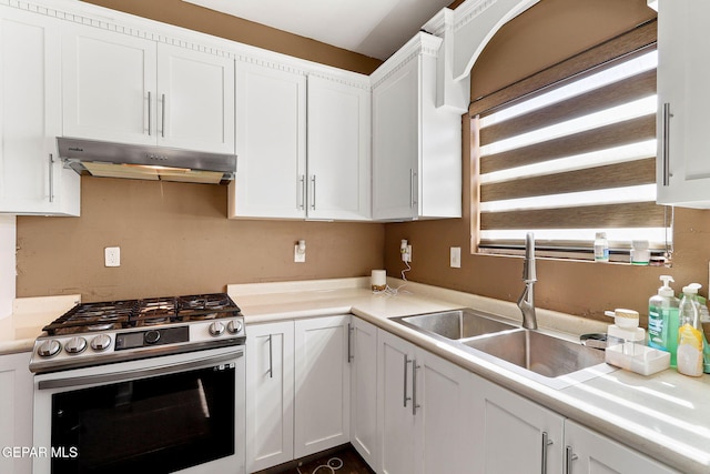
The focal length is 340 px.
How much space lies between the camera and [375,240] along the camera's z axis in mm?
2869

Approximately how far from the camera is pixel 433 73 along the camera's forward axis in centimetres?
200

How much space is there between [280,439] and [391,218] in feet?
4.70

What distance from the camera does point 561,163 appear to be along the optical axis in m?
1.61

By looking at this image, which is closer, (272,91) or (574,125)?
(574,125)

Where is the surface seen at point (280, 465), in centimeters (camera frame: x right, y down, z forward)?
(-41, 126, 188)

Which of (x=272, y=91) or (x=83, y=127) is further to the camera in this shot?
(x=272, y=91)

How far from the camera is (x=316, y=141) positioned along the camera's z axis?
88.2 inches

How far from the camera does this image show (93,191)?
6.48 feet

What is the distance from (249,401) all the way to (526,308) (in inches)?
56.9

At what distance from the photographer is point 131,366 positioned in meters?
1.45

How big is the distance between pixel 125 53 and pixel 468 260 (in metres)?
2.17

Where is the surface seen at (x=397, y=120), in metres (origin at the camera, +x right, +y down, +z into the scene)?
(0.27, -0.73, 2.14)

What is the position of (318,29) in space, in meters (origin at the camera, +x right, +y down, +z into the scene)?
(-0.26, -1.49, 2.44)

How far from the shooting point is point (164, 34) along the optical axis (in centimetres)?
183

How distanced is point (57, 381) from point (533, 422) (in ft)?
5.60

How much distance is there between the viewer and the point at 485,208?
204 centimetres

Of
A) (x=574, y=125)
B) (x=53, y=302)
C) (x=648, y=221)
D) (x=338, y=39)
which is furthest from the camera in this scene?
(x=338, y=39)

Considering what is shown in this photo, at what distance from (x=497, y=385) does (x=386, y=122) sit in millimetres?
1723

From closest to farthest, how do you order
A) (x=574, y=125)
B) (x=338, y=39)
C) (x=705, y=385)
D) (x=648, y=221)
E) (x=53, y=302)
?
(x=705, y=385) → (x=648, y=221) → (x=574, y=125) → (x=53, y=302) → (x=338, y=39)

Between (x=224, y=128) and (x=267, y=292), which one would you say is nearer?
(x=224, y=128)

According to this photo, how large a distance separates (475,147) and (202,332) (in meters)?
1.80

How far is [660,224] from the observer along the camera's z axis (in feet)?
4.17
